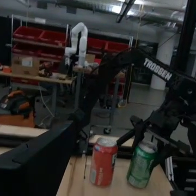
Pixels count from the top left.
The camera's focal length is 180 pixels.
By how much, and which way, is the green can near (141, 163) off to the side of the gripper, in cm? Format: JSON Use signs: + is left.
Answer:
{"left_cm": -5.3}
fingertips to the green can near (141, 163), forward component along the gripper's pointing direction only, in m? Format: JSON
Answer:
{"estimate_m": 0.287}
